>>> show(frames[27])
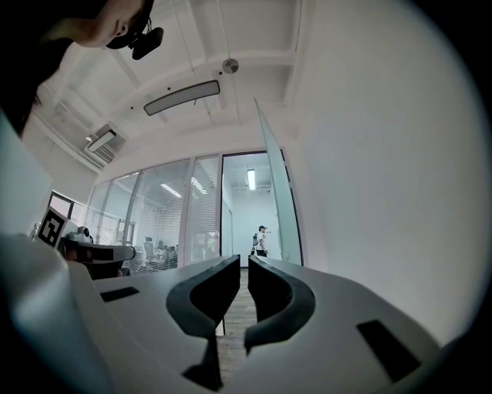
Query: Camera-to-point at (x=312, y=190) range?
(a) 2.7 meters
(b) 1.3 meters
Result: b
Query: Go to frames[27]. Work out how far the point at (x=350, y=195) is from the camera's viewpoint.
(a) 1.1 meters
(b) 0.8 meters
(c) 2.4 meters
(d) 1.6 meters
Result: b
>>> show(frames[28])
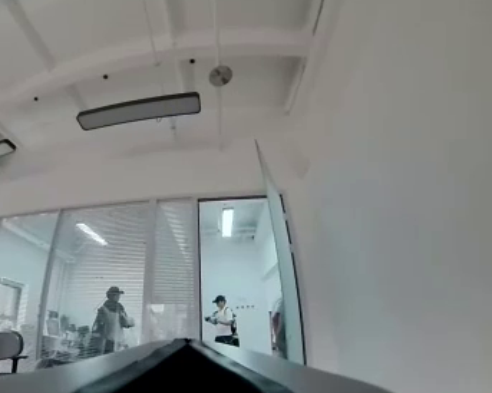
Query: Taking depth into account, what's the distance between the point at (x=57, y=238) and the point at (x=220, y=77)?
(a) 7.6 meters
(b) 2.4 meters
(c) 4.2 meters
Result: b
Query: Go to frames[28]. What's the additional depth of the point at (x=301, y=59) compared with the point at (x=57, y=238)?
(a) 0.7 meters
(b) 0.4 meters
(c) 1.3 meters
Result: a
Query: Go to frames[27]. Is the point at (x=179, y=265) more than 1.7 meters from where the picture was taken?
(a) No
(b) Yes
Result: a
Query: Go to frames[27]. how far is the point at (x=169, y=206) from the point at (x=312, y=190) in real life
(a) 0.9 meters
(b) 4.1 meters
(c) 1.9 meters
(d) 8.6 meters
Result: c
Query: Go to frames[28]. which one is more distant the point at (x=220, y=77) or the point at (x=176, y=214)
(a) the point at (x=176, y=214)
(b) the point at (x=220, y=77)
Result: a
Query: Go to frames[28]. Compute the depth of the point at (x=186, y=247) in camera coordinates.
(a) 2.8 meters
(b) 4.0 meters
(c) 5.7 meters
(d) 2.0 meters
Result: d
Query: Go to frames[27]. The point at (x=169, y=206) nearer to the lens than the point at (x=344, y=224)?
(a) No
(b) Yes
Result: a
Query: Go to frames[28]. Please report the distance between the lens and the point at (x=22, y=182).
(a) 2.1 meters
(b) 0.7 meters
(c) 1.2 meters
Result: a
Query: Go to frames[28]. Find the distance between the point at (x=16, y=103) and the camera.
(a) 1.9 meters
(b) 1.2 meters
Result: a
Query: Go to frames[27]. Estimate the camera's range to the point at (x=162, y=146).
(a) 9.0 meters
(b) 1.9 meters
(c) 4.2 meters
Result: b
